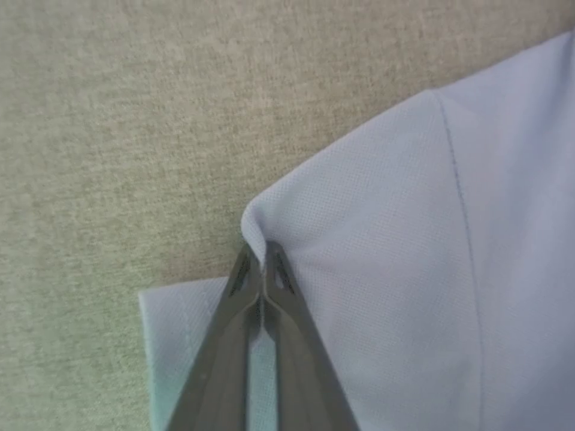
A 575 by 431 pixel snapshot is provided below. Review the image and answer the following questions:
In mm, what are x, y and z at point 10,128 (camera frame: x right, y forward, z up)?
(-93, 91, 29)

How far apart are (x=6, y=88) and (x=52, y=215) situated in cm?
4.7

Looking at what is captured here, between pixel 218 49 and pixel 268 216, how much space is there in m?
0.059

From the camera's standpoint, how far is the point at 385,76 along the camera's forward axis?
10.2 cm

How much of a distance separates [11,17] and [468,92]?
162 mm

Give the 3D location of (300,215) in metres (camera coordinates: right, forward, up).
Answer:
(0.004, 0.095, 0.000)

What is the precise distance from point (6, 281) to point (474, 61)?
179 mm

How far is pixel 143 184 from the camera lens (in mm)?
95

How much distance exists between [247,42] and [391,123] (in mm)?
56

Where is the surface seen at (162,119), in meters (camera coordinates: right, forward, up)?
(-0.042, 0.095, 0.032)

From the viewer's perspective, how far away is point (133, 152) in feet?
0.310

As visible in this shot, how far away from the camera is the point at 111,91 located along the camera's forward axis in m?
0.094

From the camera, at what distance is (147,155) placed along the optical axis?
95 millimetres

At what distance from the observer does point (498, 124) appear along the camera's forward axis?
10.3 cm

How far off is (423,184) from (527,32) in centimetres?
7.5

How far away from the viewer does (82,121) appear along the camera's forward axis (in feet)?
0.306

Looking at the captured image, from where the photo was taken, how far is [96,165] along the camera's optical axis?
0.307 ft

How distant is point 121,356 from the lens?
0.096 meters
